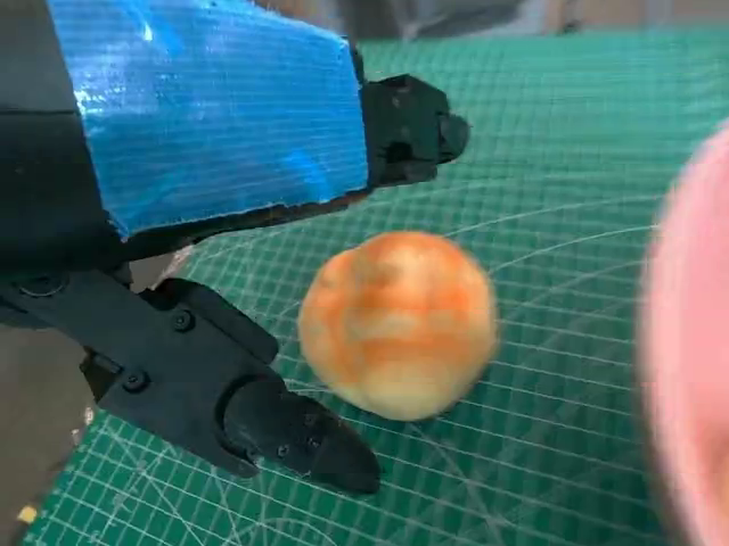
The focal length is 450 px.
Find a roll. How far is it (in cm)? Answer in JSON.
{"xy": [398, 324], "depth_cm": 15.2}
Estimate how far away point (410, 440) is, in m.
0.177
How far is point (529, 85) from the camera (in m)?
0.269
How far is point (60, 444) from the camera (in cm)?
21.7
